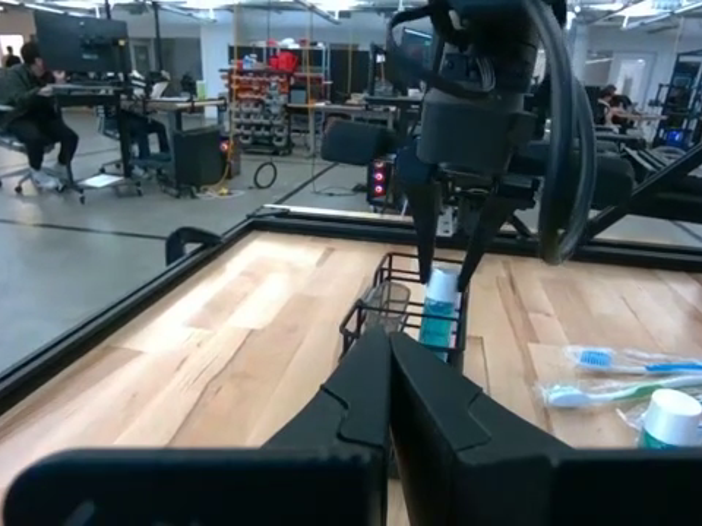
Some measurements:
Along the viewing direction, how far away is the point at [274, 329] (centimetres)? Depth: 50.6 centimetres.
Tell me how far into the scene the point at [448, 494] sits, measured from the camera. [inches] Somewhere near 2.5 inches.
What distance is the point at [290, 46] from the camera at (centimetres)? The camera is 425.4 centimetres from the point at [290, 46].
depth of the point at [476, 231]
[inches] 12.6 inches.
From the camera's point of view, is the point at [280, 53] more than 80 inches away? Yep.
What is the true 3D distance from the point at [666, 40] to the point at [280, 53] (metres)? Close to 3.176 metres.
